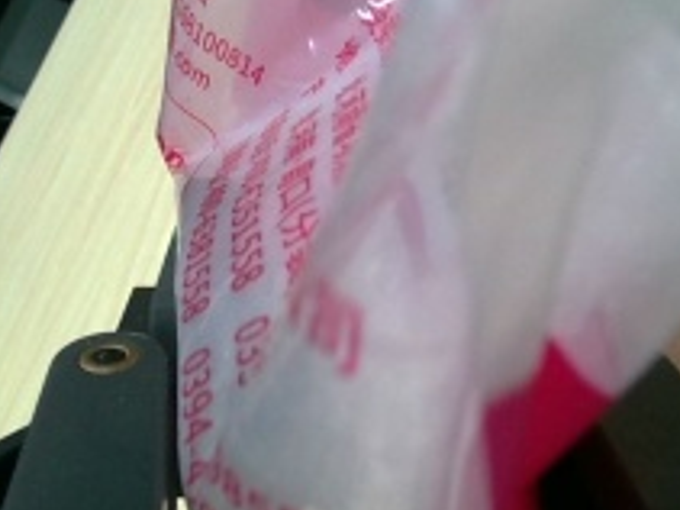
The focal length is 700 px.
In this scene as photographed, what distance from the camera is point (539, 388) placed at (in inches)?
2.59

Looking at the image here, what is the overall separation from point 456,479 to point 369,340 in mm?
14

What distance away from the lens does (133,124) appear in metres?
0.332

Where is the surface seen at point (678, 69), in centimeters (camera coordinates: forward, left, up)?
(6.6, -3.1, 1.7)

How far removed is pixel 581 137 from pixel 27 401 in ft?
0.982

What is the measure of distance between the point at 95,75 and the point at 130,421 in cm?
36.2

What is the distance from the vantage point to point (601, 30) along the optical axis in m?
0.068

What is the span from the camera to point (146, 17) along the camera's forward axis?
36.7 cm

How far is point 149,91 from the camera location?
1.095 feet

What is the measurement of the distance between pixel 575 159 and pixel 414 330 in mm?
22

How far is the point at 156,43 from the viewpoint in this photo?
348 mm

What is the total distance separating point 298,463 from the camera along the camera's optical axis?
66 millimetres

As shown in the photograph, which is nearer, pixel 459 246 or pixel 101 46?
pixel 459 246

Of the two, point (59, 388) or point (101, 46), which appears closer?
point (59, 388)

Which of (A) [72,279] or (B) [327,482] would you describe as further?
(A) [72,279]

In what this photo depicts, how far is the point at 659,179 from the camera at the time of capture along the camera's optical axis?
65 millimetres

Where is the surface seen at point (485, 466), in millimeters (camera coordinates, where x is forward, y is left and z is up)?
(64, -13, -19)
